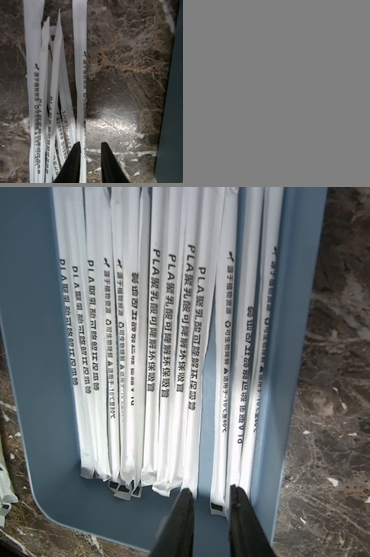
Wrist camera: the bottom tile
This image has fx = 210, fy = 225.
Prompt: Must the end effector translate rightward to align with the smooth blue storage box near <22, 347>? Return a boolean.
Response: False

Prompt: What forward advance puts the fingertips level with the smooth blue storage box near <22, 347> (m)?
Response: 0.071

